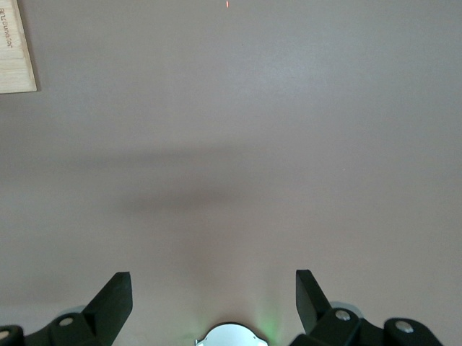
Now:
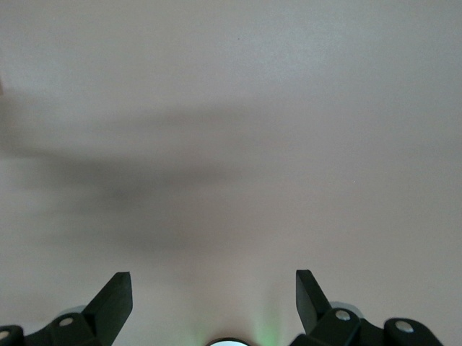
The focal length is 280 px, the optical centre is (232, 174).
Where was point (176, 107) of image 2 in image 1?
[189, 102]
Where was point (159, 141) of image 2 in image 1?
[173, 132]
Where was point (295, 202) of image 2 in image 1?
[293, 189]
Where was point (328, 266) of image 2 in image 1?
[323, 251]
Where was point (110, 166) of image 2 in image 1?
[129, 154]
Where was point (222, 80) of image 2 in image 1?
[229, 79]
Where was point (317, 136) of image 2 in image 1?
[311, 129]
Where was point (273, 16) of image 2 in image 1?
[273, 26]
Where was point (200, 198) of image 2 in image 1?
[207, 184]
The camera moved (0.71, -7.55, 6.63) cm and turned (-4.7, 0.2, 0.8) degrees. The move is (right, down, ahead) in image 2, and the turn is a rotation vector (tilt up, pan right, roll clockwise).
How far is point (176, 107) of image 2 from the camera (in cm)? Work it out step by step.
Match in image 1: (189, 102)
Lens distortion: small
Corrected for the turn = (189, 102) rotated by (4.7, -0.2, -0.8) degrees = (186, 78)
Disparity in y = 78 - 107 = -29 px
Pixels from centre = 78 - 174 = -96 px
Depth = (focal length * move down - pixels from centre * move ahead) / disparity = (280 * (-7.55) - (-96) * 6.63) / (-29) = (-2114 - (-636.48)) / (-29) = -1477.52 / (-29) = 50.9 cm
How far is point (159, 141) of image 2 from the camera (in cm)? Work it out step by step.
Match in image 1: (173, 132)
Lens distortion: small
Corrected for the turn = (173, 132) rotated by (4.7, -0.2, -0.8) degrees = (170, 109)
Disparity in y = 109 - 141 = -32 px
Pixels from centre = 109 - 174 = -65 px
Depth = (focal length * move down - pixels from centre * move ahead) / disparity = (280 * (-7.55) - (-65) * 6.63) / (-32) = (-2114 - (-430.95)) / (-32) = -1683.05 / (-32) = 52.6 cm
